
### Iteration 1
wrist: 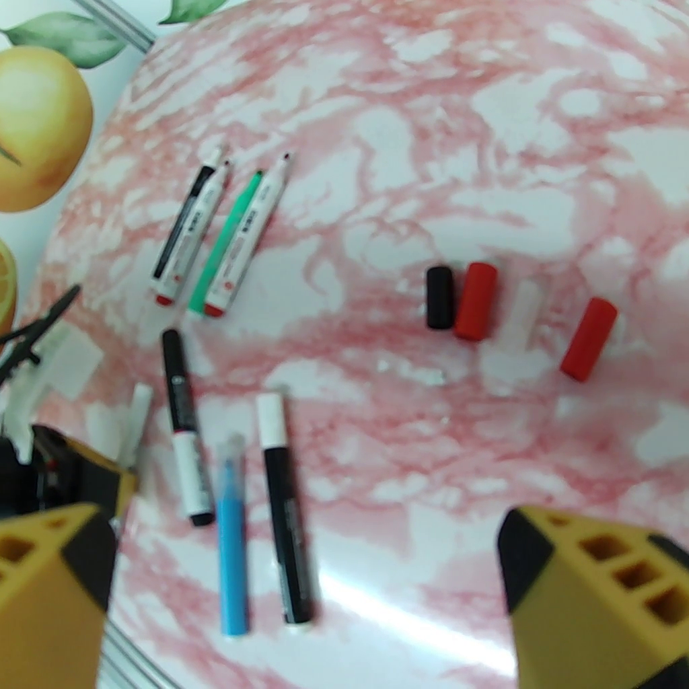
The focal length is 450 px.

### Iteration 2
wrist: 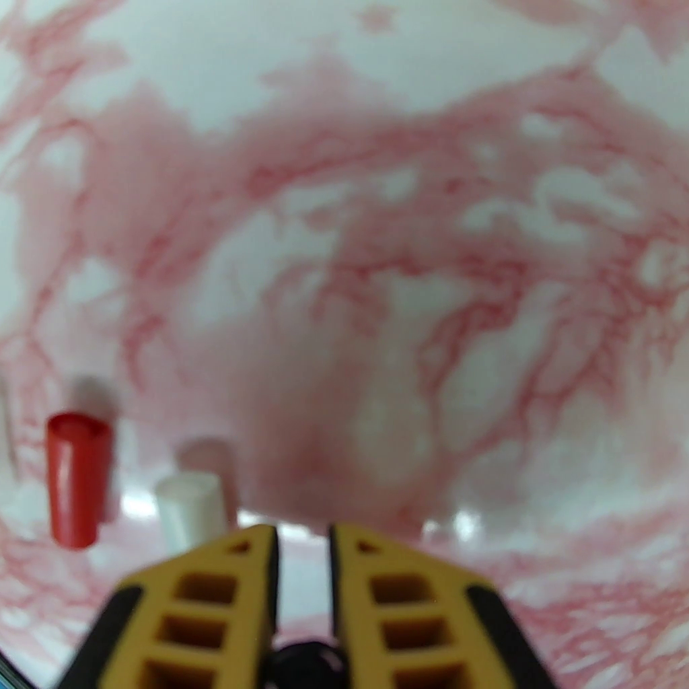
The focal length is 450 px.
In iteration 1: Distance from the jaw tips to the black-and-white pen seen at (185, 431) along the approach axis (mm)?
Close to 164mm.
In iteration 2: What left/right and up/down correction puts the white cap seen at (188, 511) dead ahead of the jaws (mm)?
That's 29mm left and 4mm up.

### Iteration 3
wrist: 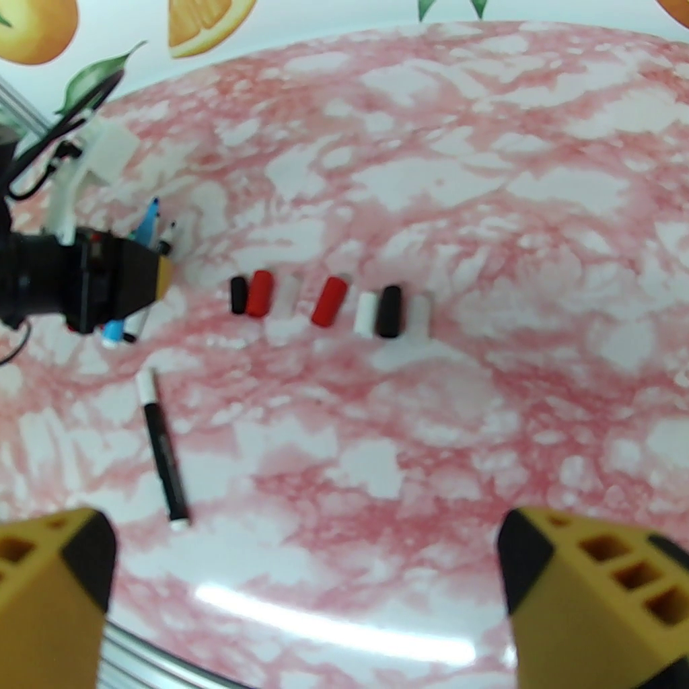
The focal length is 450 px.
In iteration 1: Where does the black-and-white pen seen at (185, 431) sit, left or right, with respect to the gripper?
Confirmed: left.
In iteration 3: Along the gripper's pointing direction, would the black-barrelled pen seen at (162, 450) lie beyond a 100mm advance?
yes
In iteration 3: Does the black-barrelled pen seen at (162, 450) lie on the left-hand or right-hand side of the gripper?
Left!
